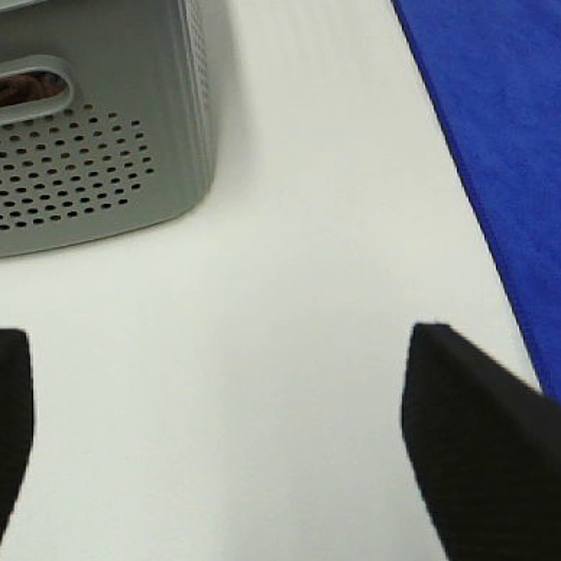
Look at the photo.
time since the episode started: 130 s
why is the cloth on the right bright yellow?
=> it isn't yellow, the cloth on the right is blue.
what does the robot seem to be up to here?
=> it's not clear, but the open gripper is over an empty bit of white surface, maybe about to move something to or from the container.
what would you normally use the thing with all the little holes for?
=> storing and carrying things
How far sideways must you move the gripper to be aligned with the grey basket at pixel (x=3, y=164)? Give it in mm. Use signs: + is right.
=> -109
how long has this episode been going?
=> it's been going for 130 seconds.
